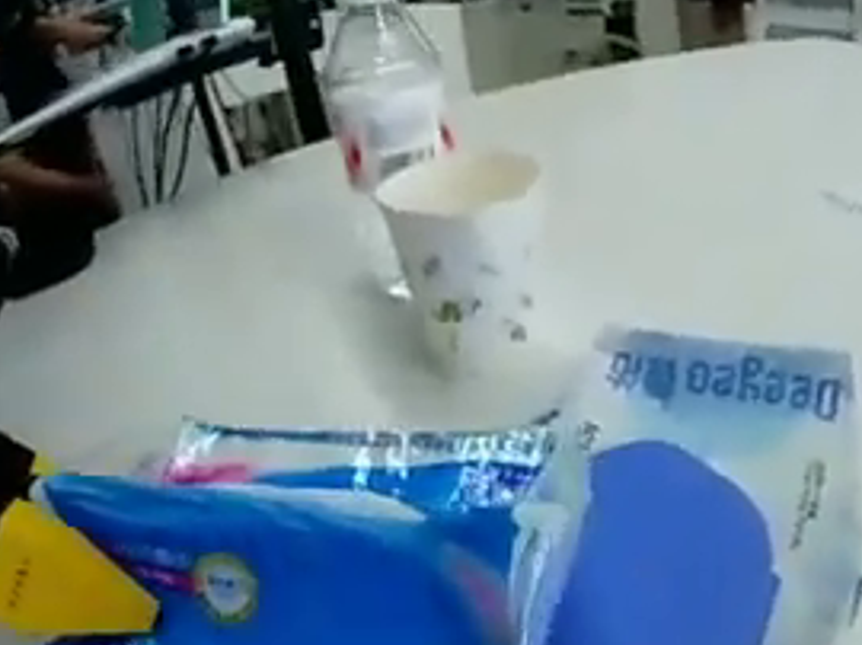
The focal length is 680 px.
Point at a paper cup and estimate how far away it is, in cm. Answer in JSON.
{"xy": [458, 221], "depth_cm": 24.3}
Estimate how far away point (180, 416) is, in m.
0.302
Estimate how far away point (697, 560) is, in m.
0.186
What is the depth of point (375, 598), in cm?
14.1
